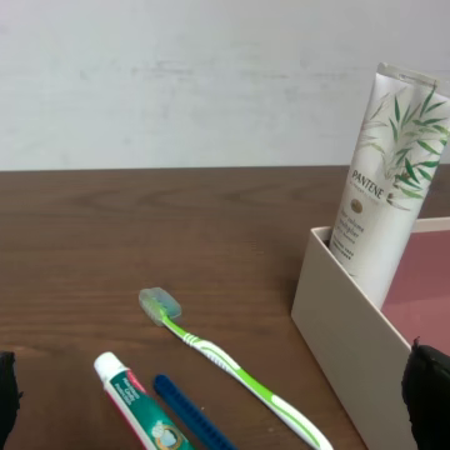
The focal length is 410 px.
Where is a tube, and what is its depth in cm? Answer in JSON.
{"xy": [415, 104], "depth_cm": 22.8}
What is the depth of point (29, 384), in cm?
28.4
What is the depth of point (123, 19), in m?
0.510
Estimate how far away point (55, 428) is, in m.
0.257
